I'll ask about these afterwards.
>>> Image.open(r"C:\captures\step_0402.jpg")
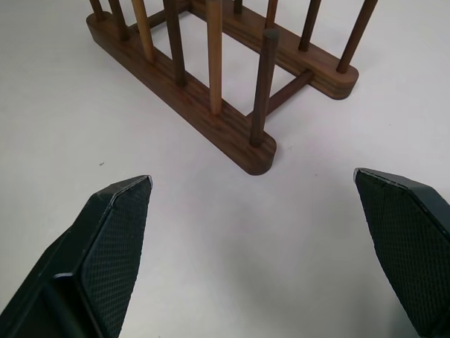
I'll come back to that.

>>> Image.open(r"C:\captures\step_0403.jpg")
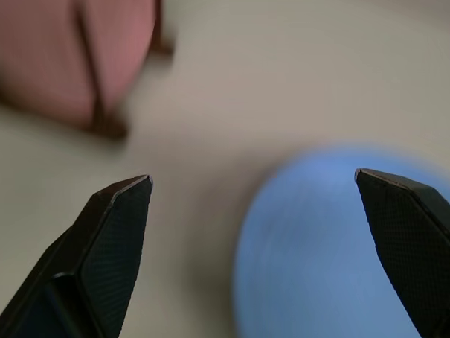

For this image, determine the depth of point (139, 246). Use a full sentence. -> Point (139, 246) is at a depth of 87 millimetres.
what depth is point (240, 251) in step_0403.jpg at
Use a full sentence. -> In camera coordinates, point (240, 251) in step_0403.jpg has a depth of 174 millimetres.
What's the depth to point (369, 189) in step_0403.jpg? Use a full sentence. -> Along the camera's viewing axis, point (369, 189) in step_0403.jpg is 93 millimetres out.
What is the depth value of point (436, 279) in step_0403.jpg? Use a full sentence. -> The distance between the camera and point (436, 279) in step_0403.jpg comes out to 64 millimetres.
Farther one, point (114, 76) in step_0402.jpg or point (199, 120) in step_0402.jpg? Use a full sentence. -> For point (114, 76) in step_0402.jpg versus point (199, 120) in step_0402.jpg, the deeper object is point (114, 76) in step_0402.jpg.
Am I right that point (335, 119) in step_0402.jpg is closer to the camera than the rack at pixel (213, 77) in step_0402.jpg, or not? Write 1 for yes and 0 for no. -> 0
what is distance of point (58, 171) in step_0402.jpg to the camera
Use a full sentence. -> Relative to the camera, point (58, 171) in step_0402.jpg sits at a depth of 195 millimetres.
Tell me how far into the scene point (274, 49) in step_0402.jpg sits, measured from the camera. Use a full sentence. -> Seen from the camera, point (274, 49) in step_0402.jpg lies at a depth of 131 millimetres.
